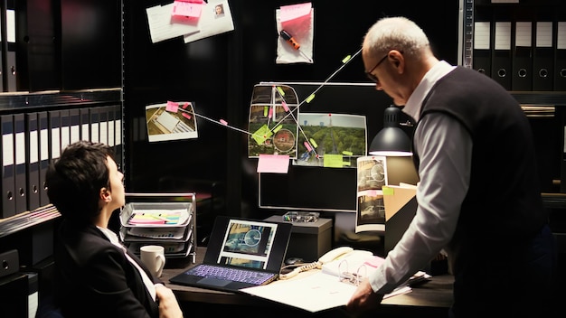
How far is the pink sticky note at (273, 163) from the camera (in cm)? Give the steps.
Edge pixels: (257, 164), (289, 164)
Real size ≈ 13.3 cm
Apparent size = 289 - 257 = 32 px
Focal length ≈ 740 px
Distance from the camera = focal length · real size / apparent size = 740 · 13.3 / 32 = 307.6 cm
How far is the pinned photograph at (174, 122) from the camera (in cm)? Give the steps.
Edge pixels: (146, 123), (196, 119)
Real size ≈ 21.2 cm
Apparent size = √((196 - 146)² + (123 - 119)²) = 50 px
Distance from the camera = focal length · real size / apparent size = 740 · 21.2 / 50 = 313.8 cm
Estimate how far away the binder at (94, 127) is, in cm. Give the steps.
Edge pixels: (94, 109), (94, 142)
Real size ≈ 12.5 cm
Apparent size = 142 - 109 = 33 px
Distance from the camera = focal length · real size / apparent size = 740 · 12.5 / 33 = 280.3 cm
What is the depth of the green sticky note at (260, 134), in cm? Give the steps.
Edge pixels: (255, 141), (270, 129)
Real size ≈ 8.1 cm
Apparent size = √((270 - 255)² + (141 - 129)²) = 19 px
Distance from the camera = focal length · real size / apparent size = 740 · 8.1 / 19 = 315.5 cm
